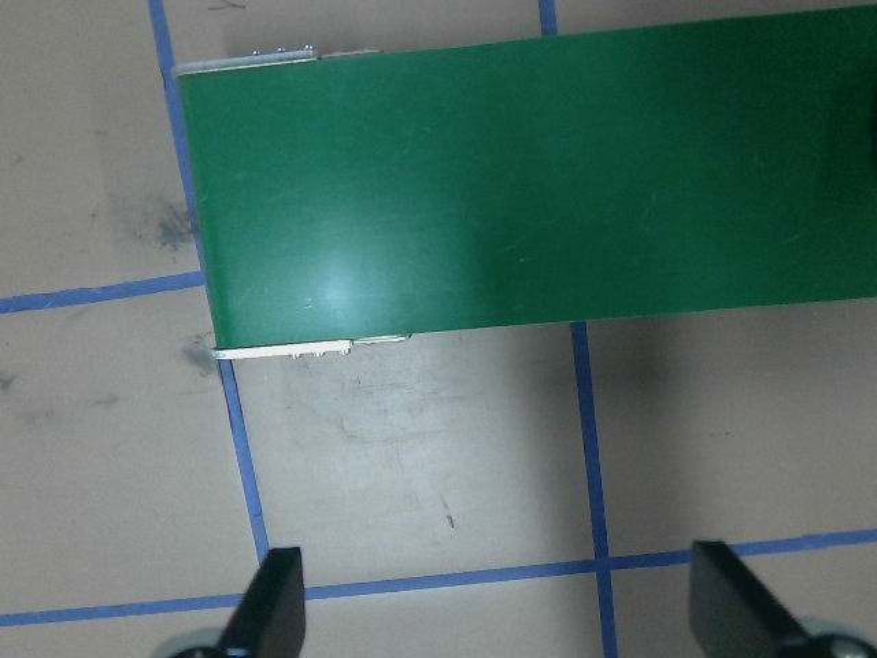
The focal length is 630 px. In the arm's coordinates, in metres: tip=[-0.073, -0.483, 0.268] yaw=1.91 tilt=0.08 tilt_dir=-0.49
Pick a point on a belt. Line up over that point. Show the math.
Belt: at (548, 178)
Where the gripper would land: (485, 350)
Offset right in the picture ≈ 0.033 m
Offset up in the picture ≈ 0.108 m
Picture right, in the arm's axes = (cos(yaw), sin(yaw)) = (cos(1.91), sin(1.91)) = (-0.333, 0.943)
Picture up, in the arm's axes = (-sin(yaw), cos(yaw)) = (-0.943, -0.333)
Move = offset right * picture right + offset up * picture up = 0.033 * (-0.333, 0.943) + 0.108 * (-0.943, -0.333) = (-0.113, -0.005) m
New position = tip + move = (-0.073, -0.483) + (-0.113, -0.005) = (-0.186, -0.488) m
Length of the move = sqrt((-0.113)^2 + (-0.005)^2) = 0.113 m
Lined up before moving (within 0.02 m)? 0.113 >= 0.02, so no
